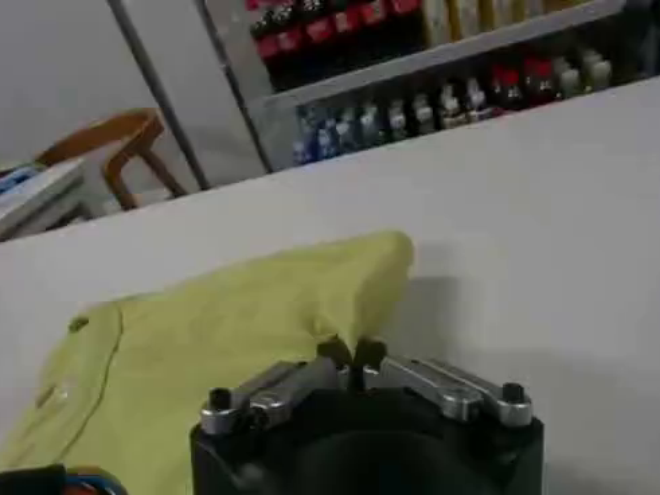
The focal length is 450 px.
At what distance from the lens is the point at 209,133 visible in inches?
76.65

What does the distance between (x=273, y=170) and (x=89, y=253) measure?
0.783 meters

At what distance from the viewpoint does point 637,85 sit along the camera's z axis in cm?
41.2

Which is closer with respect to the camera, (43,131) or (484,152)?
(484,152)

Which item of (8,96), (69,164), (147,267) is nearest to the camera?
(147,267)

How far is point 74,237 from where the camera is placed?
0.588 meters

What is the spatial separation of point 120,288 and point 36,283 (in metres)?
0.152

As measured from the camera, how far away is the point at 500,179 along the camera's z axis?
0.356 m

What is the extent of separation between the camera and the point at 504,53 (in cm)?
120.1

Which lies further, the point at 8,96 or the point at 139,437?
the point at 8,96

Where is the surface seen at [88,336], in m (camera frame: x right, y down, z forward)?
(-0.188, 0.070, 0.348)

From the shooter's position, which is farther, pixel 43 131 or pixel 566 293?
pixel 43 131

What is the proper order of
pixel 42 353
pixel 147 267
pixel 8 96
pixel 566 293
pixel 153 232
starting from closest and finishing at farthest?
pixel 566 293
pixel 42 353
pixel 147 267
pixel 153 232
pixel 8 96

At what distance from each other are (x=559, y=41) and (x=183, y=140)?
4.905ft

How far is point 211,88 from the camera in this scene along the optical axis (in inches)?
71.91

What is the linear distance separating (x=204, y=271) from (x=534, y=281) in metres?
0.268

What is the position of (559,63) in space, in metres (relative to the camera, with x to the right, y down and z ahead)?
(0.602, -0.479, 1.150)

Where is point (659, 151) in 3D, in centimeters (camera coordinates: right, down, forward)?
(24.0, -7.0, 31.6)

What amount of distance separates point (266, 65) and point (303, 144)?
0.777 feet

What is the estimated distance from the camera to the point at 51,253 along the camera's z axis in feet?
1.846

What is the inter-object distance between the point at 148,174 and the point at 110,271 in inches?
68.69

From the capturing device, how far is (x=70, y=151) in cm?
173.7

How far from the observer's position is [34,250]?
23.43 inches
